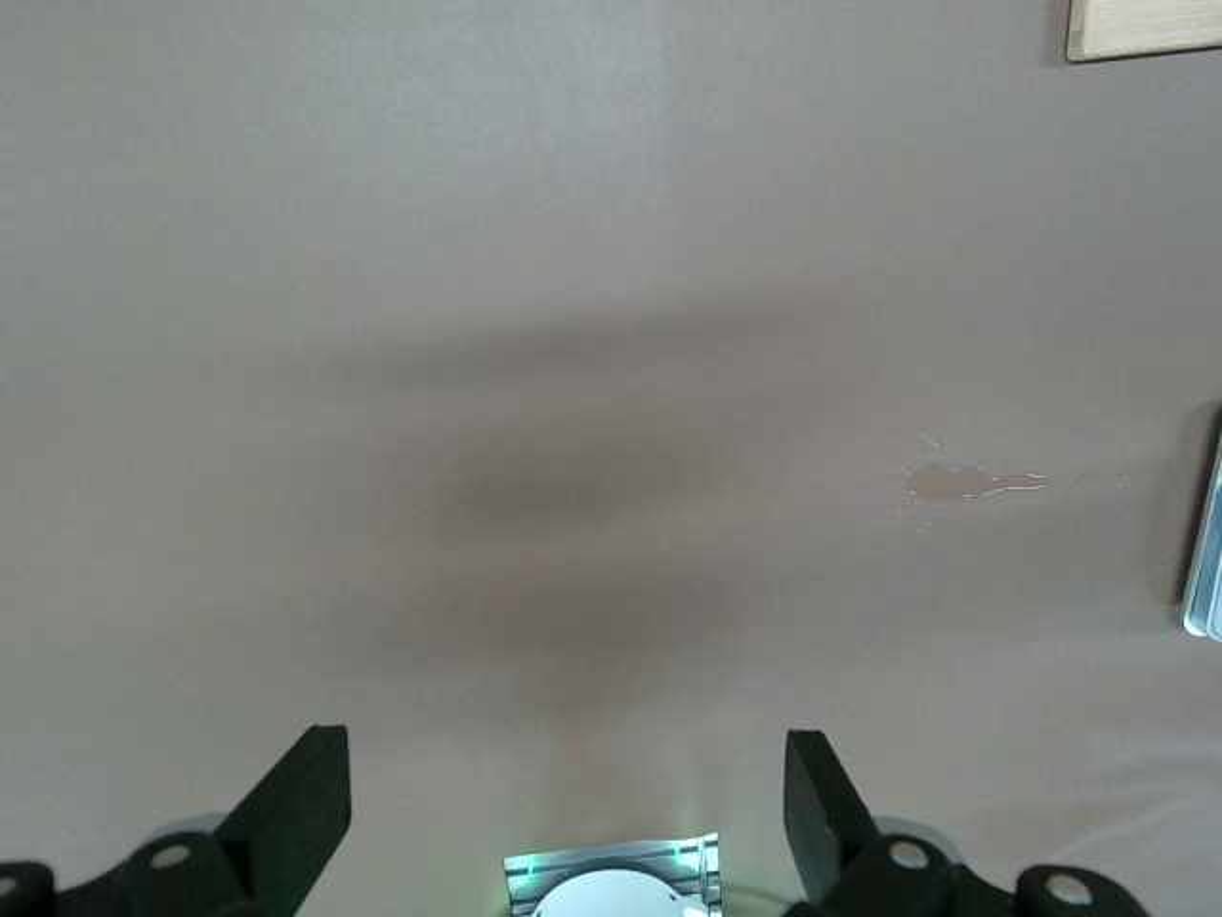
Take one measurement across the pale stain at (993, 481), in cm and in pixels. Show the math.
Physical size ≈ 11.3 cm
Edges: (907, 481), (1049, 481)
Size in the image = 1049 - 907 = 142 px
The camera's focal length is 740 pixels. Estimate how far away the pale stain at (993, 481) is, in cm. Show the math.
Distance = focal length × physical size / size in the image = 740 × 11.3 / 142 = 58.9 cm
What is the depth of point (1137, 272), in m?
0.51
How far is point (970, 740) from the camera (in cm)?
65.3
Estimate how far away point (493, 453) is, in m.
0.53
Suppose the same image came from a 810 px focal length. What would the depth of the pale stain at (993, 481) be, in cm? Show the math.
Distance = focal length × physical size / size in the image = 810 × 11.3 / 142 = 64.5 cm
